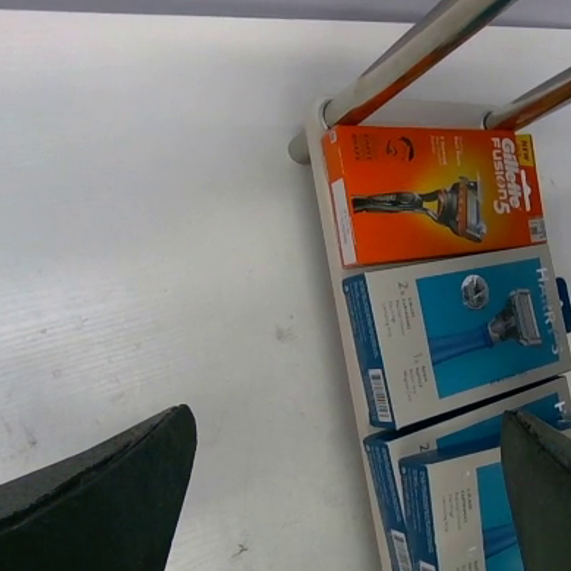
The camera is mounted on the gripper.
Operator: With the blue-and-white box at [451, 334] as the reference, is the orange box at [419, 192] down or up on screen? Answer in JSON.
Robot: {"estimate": "up"}
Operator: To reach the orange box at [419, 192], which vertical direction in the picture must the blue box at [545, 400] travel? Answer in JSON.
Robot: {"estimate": "up"}
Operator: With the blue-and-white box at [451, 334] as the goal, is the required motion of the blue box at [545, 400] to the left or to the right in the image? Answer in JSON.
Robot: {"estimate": "left"}
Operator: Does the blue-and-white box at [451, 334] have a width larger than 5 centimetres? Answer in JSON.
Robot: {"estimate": true}
